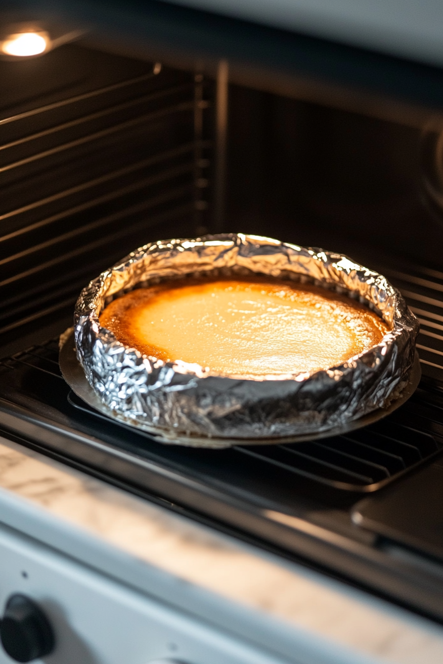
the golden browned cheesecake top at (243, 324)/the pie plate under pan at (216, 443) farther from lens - The golden browned cheesecake top
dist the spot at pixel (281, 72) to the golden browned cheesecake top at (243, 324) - 26.0 cm
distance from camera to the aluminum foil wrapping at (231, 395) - 89.3 cm
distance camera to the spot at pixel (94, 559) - 84.8 cm
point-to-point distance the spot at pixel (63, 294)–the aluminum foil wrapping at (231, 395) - 29.7 cm
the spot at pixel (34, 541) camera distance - 88.3 cm
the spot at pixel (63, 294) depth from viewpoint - 113.8 cm
